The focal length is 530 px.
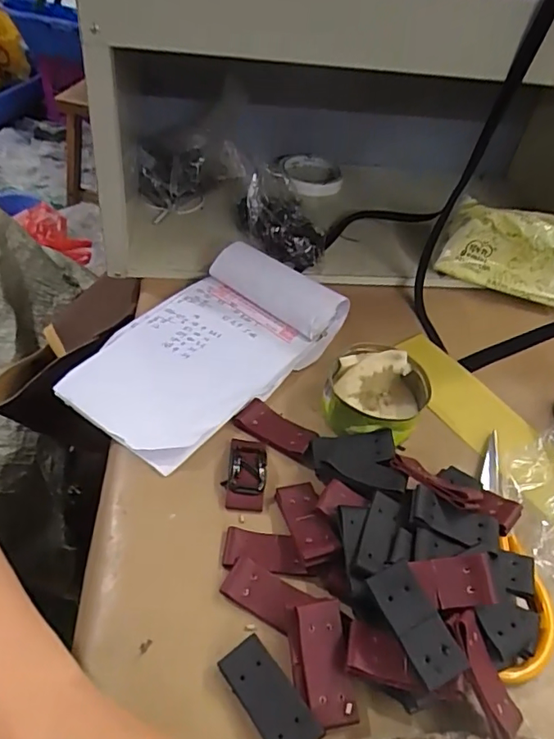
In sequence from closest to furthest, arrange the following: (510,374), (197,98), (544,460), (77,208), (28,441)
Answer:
(544,460), (510,374), (197,98), (28,441), (77,208)

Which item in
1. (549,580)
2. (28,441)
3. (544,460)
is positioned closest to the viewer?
(549,580)

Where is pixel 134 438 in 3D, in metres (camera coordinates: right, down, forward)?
(-0.106, 0.052, 0.396)

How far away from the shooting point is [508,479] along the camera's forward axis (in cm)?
40.1

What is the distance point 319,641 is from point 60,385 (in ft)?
0.89

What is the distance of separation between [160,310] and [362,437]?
218 millimetres

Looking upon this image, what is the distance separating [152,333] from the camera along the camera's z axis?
474 millimetres

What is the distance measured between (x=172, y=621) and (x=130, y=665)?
32mm

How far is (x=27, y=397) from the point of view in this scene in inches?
23.91

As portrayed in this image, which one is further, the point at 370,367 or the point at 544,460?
the point at 370,367

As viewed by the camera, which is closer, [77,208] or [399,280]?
[399,280]

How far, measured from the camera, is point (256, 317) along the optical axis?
49.8cm

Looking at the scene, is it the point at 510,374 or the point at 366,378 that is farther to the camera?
the point at 510,374

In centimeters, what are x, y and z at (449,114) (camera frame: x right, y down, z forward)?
(21.8, -32.2, 67.2)

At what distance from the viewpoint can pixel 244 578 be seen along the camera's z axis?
338mm

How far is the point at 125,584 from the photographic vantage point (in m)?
0.33

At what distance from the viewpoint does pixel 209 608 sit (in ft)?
1.08

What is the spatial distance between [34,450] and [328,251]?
0.50m

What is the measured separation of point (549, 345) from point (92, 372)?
1.466 feet

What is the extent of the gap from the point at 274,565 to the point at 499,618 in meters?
0.14

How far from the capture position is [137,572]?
1.114ft

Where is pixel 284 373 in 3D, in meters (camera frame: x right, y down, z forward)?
(0.007, 0.003, 0.466)

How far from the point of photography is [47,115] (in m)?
1.73
